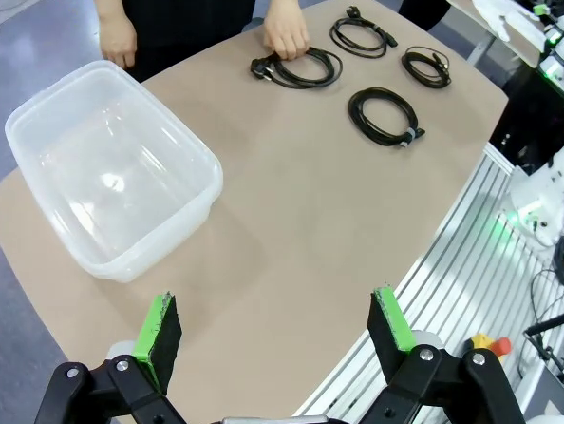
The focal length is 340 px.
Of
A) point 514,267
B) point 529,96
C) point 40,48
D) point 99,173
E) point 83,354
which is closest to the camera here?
point 83,354

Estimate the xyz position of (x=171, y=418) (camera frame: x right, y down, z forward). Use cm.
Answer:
(-2.8, 5.2, 7.3)

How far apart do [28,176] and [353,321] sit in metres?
0.487

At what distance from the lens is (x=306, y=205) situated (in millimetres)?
546

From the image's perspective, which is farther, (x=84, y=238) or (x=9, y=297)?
(x=9, y=297)

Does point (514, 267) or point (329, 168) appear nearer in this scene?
point (329, 168)

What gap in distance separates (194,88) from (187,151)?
24.1 centimetres

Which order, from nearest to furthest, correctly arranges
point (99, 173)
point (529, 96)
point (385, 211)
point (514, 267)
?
point (99, 173) < point (385, 211) < point (514, 267) < point (529, 96)

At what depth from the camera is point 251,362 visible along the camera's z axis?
42.2cm

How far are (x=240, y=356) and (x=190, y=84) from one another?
1.646 ft

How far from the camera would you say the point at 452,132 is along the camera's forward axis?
704 millimetres

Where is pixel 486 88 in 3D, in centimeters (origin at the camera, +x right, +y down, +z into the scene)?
(59.7, -35.7, 83.8)

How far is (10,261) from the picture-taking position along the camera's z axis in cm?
41.0

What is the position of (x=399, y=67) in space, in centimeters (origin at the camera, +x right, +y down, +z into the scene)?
(29.6, -36.3, 78.1)

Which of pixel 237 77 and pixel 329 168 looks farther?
pixel 237 77

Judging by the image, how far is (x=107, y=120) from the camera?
546mm

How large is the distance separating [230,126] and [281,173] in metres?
0.130

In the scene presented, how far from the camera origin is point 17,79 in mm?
1678

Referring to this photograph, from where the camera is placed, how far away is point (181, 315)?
0.435 metres

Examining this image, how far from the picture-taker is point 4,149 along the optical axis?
1.445m

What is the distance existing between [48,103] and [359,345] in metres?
0.684

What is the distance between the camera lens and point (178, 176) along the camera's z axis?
0.514 meters

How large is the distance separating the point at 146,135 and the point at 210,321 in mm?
308
